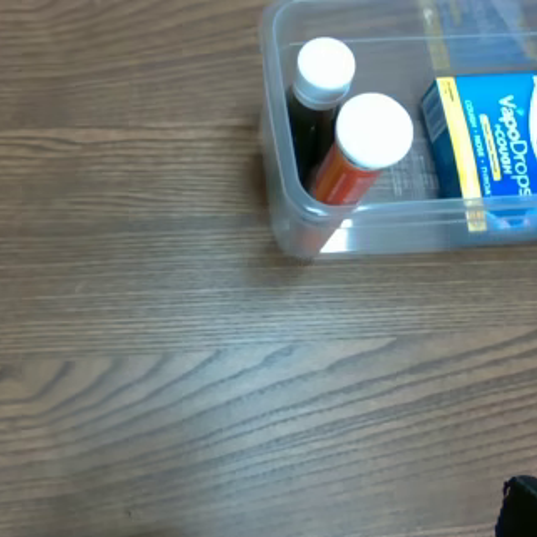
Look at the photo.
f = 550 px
### How long is a straight line from the fingertips to the container near x=420, y=40? Use metres.
approx. 0.328 m

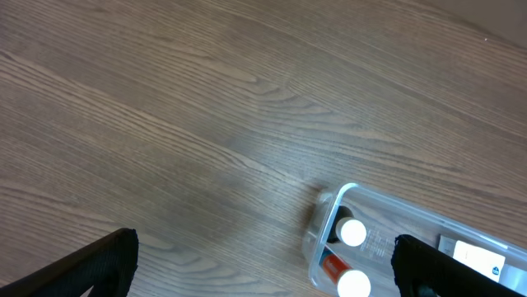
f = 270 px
### How long is a straight line from the fingertips to the white ribbed cap near x=354, y=279? Use metres.
approx. 0.223 m

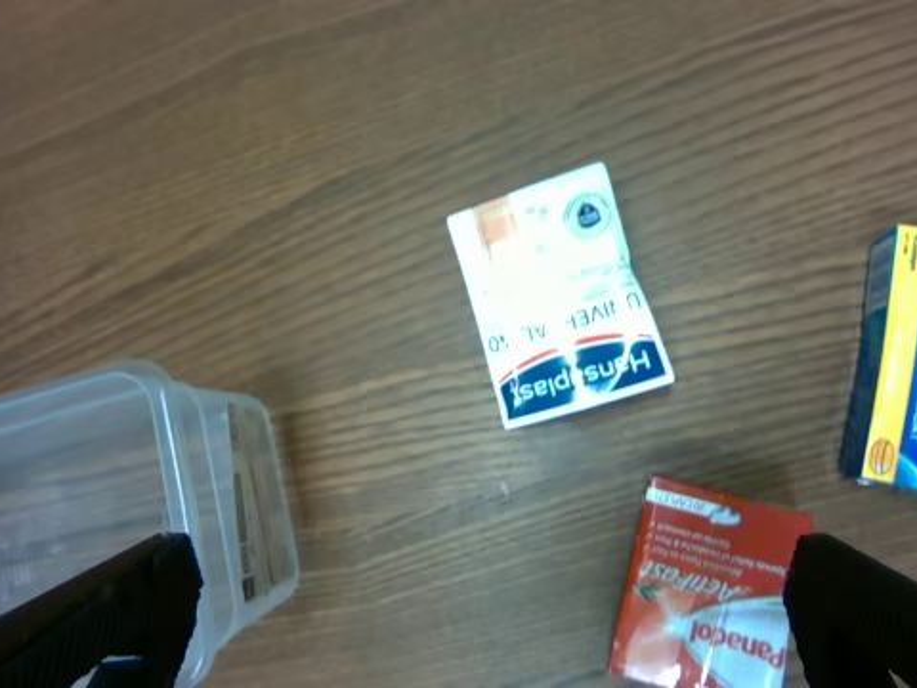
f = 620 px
### How long is a straight line from the fingertips to the container near x=33, y=480? Use metres.
approx. 0.391 m

